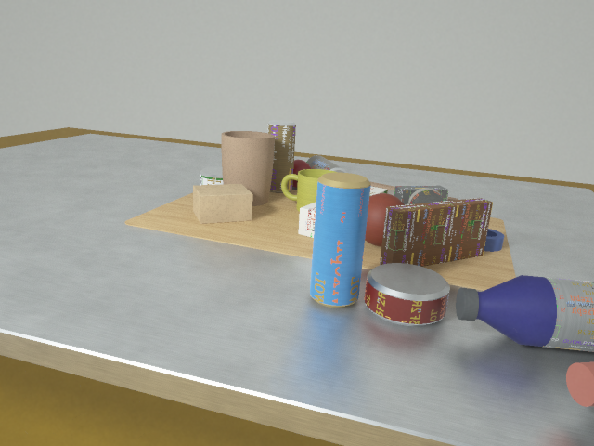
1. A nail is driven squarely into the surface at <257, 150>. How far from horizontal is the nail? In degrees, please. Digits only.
1
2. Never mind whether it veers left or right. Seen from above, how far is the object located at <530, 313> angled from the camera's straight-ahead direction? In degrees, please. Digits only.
85
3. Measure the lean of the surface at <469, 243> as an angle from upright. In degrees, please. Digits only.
0
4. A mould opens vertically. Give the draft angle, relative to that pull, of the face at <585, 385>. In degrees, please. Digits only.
0
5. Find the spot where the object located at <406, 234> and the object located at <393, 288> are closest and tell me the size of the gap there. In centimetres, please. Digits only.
5
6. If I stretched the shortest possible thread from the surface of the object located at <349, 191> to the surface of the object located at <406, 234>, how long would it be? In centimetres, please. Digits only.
8
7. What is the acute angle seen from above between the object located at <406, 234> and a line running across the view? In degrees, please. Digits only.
27
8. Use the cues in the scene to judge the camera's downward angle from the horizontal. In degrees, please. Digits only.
18
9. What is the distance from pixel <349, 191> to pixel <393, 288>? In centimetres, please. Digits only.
11
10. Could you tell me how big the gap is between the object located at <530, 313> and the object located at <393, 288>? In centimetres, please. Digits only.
1
